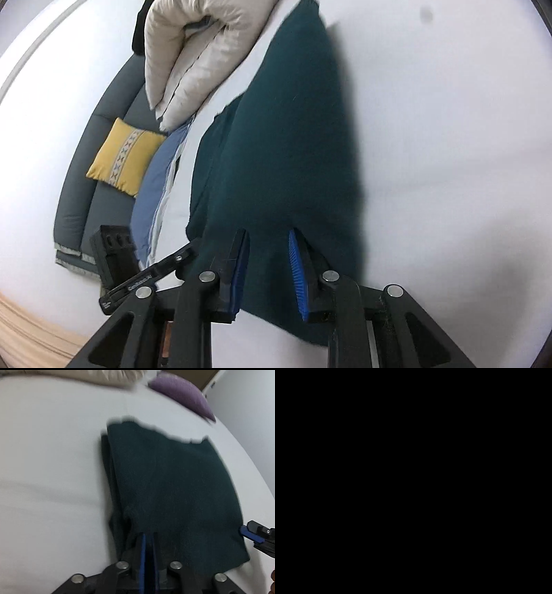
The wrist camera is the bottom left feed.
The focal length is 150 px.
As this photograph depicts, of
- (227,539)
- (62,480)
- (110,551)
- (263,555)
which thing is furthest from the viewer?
(263,555)

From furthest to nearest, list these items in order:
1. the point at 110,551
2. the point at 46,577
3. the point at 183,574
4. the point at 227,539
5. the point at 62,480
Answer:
the point at 227,539
the point at 62,480
the point at 110,551
the point at 46,577
the point at 183,574

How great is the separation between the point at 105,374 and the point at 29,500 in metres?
0.42

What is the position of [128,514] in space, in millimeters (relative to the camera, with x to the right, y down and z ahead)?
(-8, 30, 131)

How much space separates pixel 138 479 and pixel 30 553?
0.445 ft

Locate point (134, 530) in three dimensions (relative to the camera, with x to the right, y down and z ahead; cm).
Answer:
(-0.3, 4.2, 12.3)

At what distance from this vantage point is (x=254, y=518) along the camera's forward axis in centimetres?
31.8

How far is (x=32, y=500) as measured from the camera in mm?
120

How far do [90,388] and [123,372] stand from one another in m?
0.12

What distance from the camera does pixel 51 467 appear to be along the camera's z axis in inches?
5.91

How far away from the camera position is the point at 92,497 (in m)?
0.15

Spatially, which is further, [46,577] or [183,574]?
[46,577]

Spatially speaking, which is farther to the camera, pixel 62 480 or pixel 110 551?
pixel 62 480

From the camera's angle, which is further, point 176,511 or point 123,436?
point 123,436

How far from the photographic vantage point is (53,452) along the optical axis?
0.16 m

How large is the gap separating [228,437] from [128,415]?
772 mm

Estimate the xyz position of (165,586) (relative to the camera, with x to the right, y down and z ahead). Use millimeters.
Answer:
(14, 53, 60)

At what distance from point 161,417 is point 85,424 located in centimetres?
25.5

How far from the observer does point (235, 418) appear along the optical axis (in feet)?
4.80

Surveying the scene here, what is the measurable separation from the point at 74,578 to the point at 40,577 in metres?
0.06

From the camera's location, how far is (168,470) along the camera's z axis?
18.9 centimetres

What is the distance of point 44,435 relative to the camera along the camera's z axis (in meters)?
0.17

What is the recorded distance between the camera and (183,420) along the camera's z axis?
48.6 centimetres
